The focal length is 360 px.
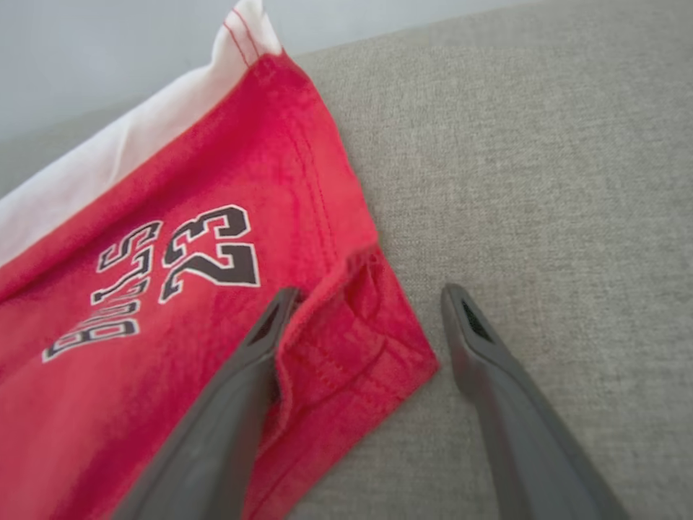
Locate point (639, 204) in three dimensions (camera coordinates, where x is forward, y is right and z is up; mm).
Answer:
(83, 74, 14)

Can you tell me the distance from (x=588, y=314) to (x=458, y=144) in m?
0.066

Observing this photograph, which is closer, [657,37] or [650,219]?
[650,219]

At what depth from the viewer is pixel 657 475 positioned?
58 millimetres

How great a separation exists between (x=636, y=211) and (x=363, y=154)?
8.6cm

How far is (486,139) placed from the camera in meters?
0.111

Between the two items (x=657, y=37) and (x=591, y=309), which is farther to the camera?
(x=657, y=37)

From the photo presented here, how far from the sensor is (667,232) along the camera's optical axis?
0.253 feet

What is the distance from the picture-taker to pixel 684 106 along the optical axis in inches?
3.59

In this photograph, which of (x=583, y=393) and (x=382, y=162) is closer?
(x=583, y=393)

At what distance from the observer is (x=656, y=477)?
0.190ft

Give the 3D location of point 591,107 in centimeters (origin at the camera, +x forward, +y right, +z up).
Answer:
(10.2, 7.4, 4.7)

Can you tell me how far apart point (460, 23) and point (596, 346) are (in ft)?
0.466

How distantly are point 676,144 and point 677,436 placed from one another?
2.97 inches

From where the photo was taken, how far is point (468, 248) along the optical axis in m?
0.095

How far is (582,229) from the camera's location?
8.5 cm

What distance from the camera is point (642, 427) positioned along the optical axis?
6.3cm
